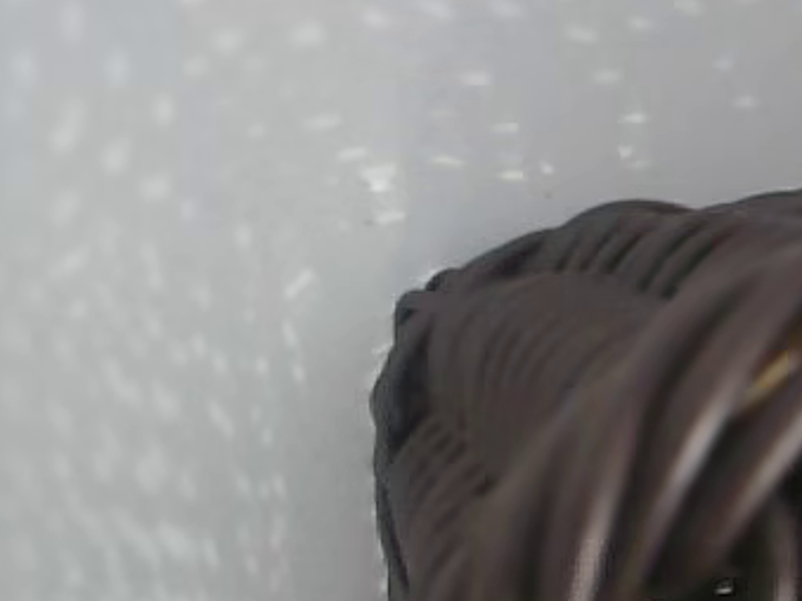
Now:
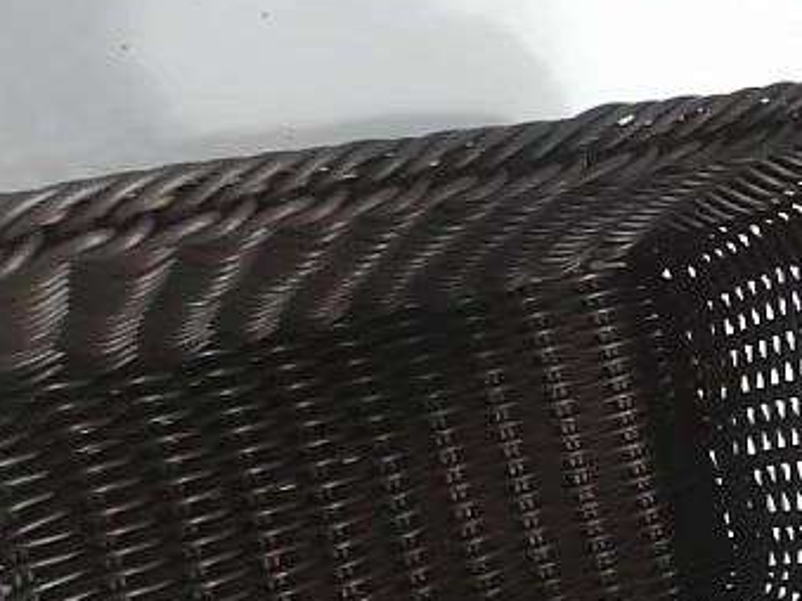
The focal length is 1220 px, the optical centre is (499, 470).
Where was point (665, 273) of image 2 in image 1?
out of view
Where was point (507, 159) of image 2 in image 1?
out of view
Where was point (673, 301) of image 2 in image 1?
out of view
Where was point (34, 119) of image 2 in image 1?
out of view
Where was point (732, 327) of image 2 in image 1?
out of view
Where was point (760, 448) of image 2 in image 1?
out of view
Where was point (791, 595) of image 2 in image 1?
out of view
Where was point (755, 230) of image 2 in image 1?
out of view
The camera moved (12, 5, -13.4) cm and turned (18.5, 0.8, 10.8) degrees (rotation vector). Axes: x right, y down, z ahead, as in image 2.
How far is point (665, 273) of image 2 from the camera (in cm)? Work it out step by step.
In image 1: out of view, so can't triangulate
Depth ≈ 39.1 cm
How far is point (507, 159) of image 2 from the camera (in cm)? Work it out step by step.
In image 1: out of view, so can't triangulate
Depth ≈ 26.2 cm
